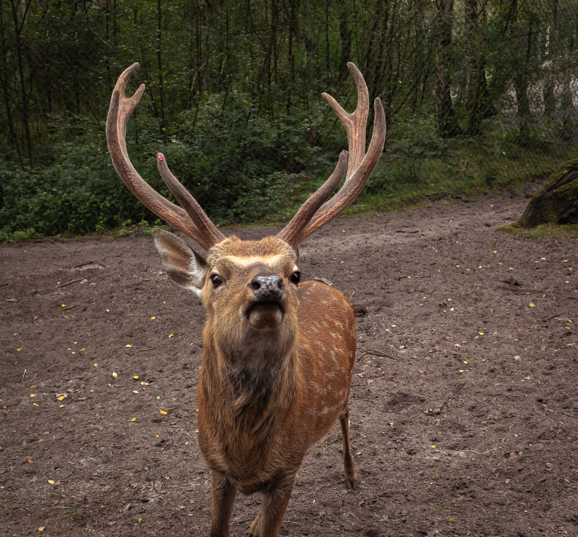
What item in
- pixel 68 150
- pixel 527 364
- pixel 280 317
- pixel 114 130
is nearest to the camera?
pixel 280 317

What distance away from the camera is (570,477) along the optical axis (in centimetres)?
296

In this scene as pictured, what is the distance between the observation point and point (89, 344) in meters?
4.89

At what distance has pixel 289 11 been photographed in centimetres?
932

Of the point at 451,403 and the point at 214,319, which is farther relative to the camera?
the point at 451,403

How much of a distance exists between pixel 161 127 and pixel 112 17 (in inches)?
101

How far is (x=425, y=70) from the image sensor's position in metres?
9.52

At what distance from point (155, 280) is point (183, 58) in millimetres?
5056

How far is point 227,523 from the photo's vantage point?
2.50 meters

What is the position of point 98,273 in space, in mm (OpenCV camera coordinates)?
(-2408, 66, 6434)

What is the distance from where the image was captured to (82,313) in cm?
546

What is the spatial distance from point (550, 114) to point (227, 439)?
10410 mm

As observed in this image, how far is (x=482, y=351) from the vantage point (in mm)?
4492

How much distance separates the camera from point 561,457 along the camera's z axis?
3115mm

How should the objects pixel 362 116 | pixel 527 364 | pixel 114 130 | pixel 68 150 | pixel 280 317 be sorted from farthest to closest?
1. pixel 68 150
2. pixel 527 364
3. pixel 362 116
4. pixel 114 130
5. pixel 280 317

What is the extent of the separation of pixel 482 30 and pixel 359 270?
612 centimetres

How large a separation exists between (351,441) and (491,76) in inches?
339

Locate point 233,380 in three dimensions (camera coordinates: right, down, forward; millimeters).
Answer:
(-242, 490, 2229)

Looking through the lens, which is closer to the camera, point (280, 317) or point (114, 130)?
point (280, 317)

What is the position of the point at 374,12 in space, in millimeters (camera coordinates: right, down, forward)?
(1548, -4617, 9195)

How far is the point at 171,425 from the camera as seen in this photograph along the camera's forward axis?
147 inches

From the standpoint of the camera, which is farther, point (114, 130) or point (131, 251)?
point (131, 251)

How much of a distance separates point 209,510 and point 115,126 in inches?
88.6
